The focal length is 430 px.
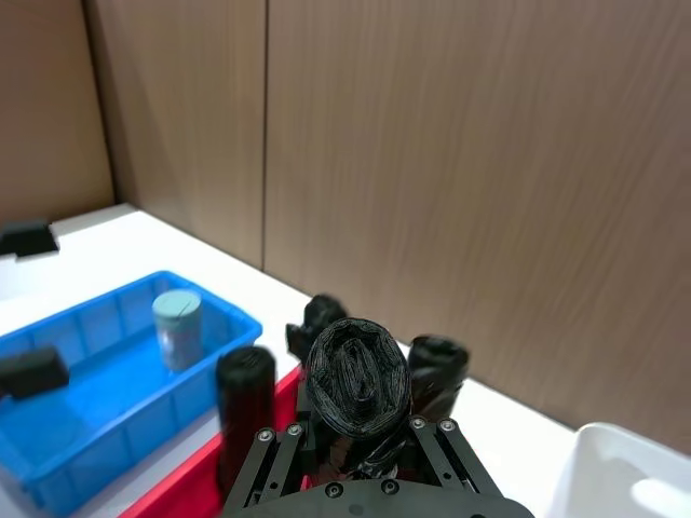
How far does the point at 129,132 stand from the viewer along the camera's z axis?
2.450ft

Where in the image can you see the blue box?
(102, 426)

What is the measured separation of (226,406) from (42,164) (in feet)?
2.174

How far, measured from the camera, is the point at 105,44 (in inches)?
27.22

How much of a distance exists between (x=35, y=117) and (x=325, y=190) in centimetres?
50.9

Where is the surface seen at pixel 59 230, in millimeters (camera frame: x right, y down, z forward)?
(-487, -51, 723)

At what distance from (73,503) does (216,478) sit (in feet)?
0.380

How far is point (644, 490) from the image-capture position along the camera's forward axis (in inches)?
13.58

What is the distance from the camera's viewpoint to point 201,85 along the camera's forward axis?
60.9 centimetres

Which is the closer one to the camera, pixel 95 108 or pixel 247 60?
pixel 247 60

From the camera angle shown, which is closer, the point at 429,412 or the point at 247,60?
the point at 429,412

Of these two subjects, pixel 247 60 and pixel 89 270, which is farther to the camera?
pixel 89 270

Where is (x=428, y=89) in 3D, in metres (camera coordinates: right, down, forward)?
(0.086, -0.174, 0.432)

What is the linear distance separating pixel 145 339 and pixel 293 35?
1.335 feet

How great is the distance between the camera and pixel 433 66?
421 millimetres

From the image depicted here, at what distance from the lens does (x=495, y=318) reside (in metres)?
0.483

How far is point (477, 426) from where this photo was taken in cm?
46.7

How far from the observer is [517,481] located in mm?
411
